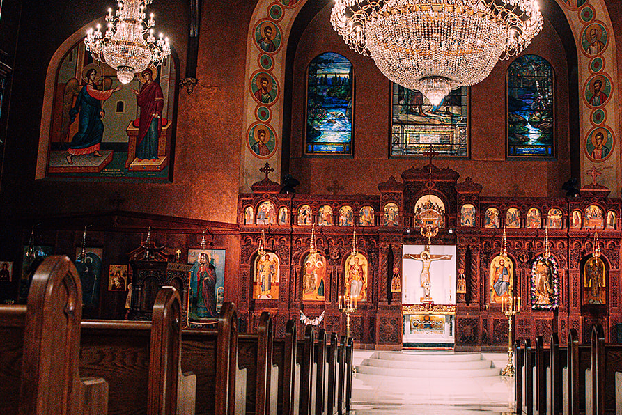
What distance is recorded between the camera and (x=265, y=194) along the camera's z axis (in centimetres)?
1580

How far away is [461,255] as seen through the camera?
15315 mm

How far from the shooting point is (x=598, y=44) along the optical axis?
51.3ft

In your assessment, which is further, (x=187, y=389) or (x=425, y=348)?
(x=425, y=348)

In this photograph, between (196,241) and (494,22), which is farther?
(196,241)

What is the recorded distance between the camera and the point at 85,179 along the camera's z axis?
16430 mm

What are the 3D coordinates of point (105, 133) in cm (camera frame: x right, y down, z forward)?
(-452, -167, 1659)

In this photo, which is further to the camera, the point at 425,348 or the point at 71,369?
the point at 425,348

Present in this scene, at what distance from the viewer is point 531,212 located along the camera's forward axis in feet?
50.4

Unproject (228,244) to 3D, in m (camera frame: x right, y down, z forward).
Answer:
(-1.73, 0.79, 15.70)

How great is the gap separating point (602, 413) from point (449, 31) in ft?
17.6

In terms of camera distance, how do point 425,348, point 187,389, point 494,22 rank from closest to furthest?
point 187,389, point 494,22, point 425,348

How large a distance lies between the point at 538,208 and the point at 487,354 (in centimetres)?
351

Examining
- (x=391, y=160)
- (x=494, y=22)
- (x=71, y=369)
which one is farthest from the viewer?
(x=391, y=160)

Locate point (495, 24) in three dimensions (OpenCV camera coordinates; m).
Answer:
(2.55, -2.54, 9.61)

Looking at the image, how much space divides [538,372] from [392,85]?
422 inches

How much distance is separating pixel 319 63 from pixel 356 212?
449 centimetres

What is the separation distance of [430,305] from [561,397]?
762cm

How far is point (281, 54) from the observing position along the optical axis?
16.8 m

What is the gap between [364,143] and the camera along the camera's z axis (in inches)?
695

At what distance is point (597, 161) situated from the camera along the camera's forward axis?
15.5 m

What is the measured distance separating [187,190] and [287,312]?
342 cm

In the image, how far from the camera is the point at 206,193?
51.9 feet
